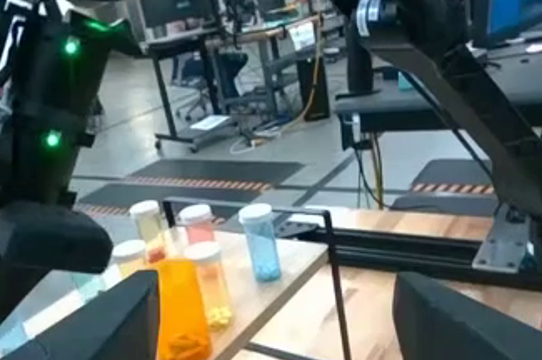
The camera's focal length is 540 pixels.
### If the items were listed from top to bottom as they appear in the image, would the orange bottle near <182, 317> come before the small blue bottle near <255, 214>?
no

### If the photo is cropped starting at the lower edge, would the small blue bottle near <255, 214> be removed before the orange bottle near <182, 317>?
no

